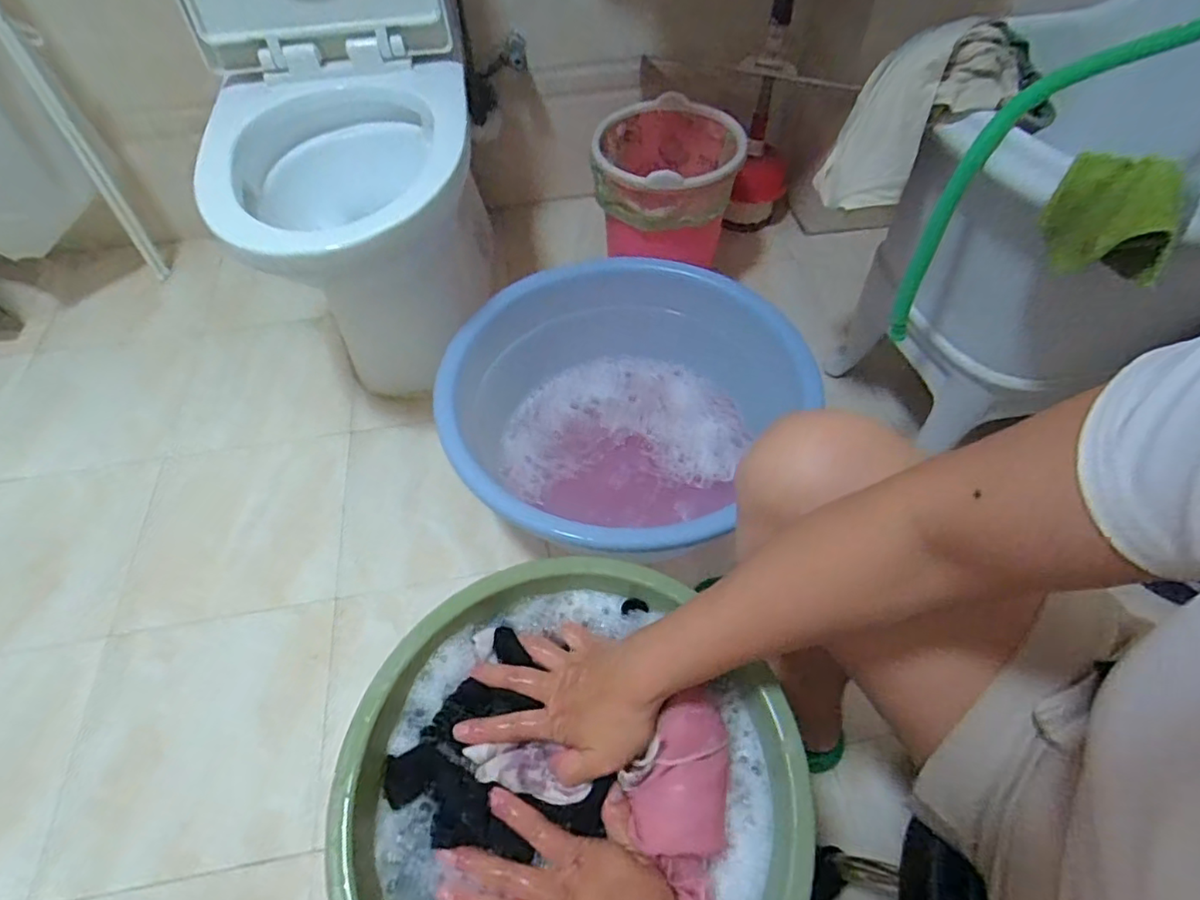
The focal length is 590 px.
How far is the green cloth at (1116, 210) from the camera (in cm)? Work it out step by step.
Endpoints: (1039, 220), (1189, 220)
Real size: about 13.0 cm
Size in the image = 1189 - 1039 = 150 px
Distance = focal length * real size / size in the image = 590 * 13.0 / 150 = 51.1 cm
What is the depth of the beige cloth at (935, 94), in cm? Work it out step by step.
Endpoints: (817, 195), (1008, 25)
Real size: about 27.0 cm
Size in the image = sqrt((1008 - 817)^2 + (195 - 25)^2) = 256 px
Distance = focal length * real size / size in the image = 590 * 27.0 / 256 = 62.2 cm
